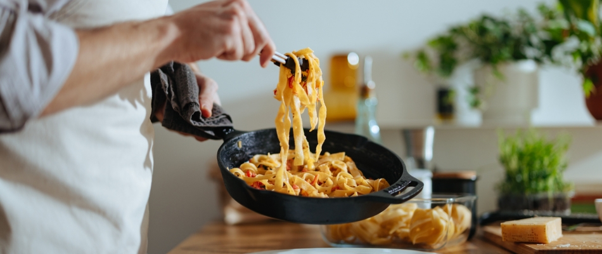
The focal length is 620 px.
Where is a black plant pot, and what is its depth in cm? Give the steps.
Location: (536, 202)
Edge pixels: (497, 202), (570, 202)
Span in the image = 570 - 497 = 73 px
Real span: about 15.5 cm
Distance from the camera = focal length * real span / span in the image = 620 * 15.5 / 73 = 131.6 cm
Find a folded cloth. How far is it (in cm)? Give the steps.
Location: (184, 102)
Edge pixels: (154, 71), (217, 138)
Span in the image = sqrt((217 - 154)^2 + (138 - 71)^2) = 92 px
Real span: about 13.9 cm
Distance from the camera = focal length * real span / span in the image = 620 * 13.9 / 92 = 93.7 cm
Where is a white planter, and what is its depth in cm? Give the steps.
Location: (508, 93)
Edge pixels: (490, 124), (526, 60)
Span in the image = sqrt((526 - 490)^2 + (124 - 60)^2) = 73 px
Real span: about 17.6 cm
Distance from the camera = focal length * real span / span in the image = 620 * 17.6 / 73 = 149.5 cm
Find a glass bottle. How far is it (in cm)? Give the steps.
Location: (367, 106)
Edge pixels: (366, 56), (370, 140)
Span in the image = sqrt((370 - 366)^2 + (140 - 56)^2) = 84 px
Real span: about 19.5 cm
Distance from the camera = focal length * real span / span in the image = 620 * 19.5 / 84 = 143.9 cm
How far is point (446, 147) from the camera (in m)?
1.573
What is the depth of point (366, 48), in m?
1.584
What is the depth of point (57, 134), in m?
0.724
